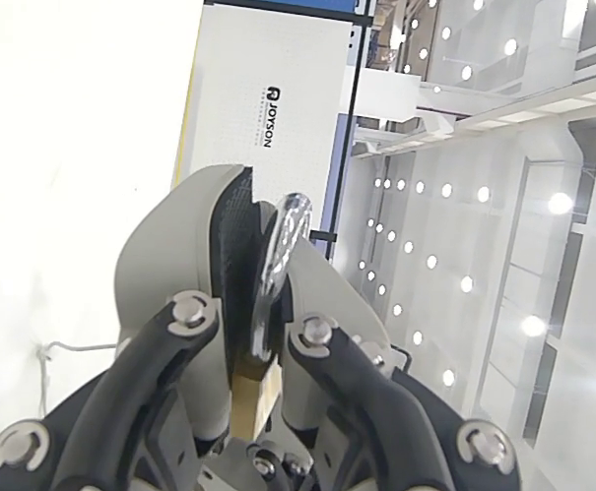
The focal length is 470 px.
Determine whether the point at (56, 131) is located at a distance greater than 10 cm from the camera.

yes

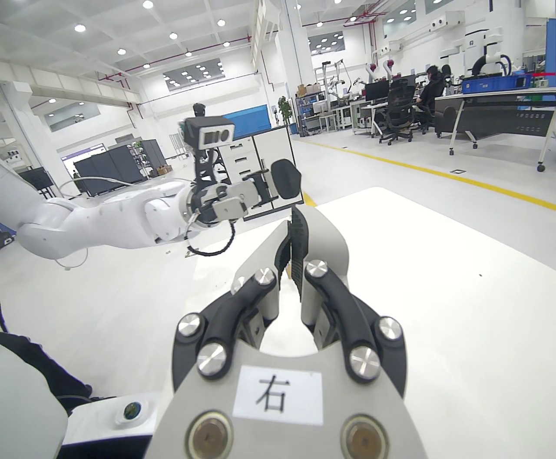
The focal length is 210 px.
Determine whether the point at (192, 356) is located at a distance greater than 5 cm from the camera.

yes

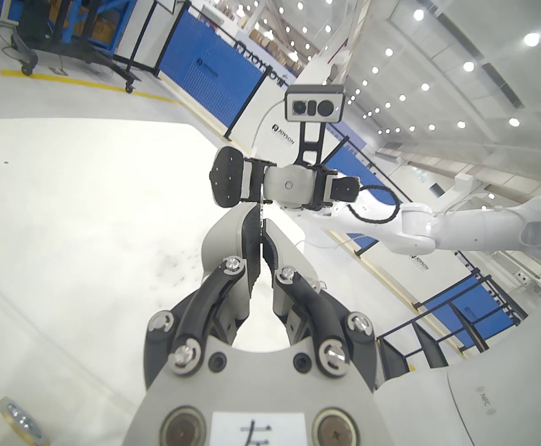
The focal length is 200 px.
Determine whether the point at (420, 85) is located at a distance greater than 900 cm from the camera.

no

